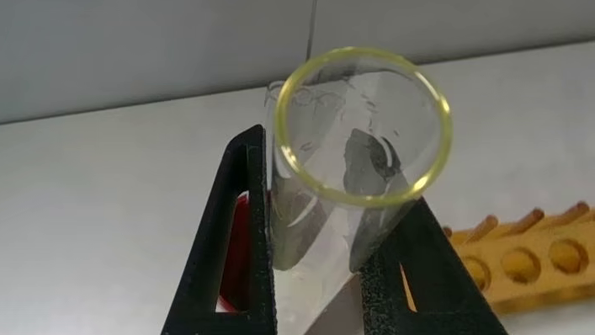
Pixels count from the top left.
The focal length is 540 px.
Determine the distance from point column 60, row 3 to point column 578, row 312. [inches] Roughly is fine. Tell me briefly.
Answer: Around 16 inches.
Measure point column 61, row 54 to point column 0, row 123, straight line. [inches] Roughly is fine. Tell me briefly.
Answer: Looks like 4 inches.
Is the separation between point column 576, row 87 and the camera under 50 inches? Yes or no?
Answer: yes
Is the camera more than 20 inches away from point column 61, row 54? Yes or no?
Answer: no
